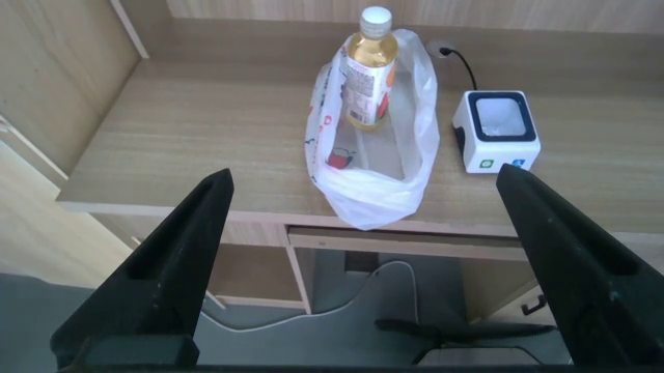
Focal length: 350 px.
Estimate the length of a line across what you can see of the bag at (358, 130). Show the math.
Physical span ≈ 18.3 cm
Edges: (306, 133), (436, 126)
Span in the image = √((436 − 306)² + (133 − 126)²) = 130 px
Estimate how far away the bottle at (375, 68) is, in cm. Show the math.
Physical span ≈ 6.5 cm
Edges: (346, 64), (394, 71)
Span in the image = √((394 − 346)² + (71 − 64)²) = 49 px
Distance = focal length × physical span ÷ span in the image = 350 × 6.5 ÷ 49 = 46.4 cm
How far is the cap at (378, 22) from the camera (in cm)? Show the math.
Physical span ≈ 3.7 cm
Edges: (360, 22), (391, 22)
Span in the image = 391 − 360 = 31 px
Distance = focal length × physical span ÷ span in the image = 350 × 3.7 ÷ 31 = 41.8 cm
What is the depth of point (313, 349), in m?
1.002
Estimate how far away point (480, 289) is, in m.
0.952
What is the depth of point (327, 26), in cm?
70.2
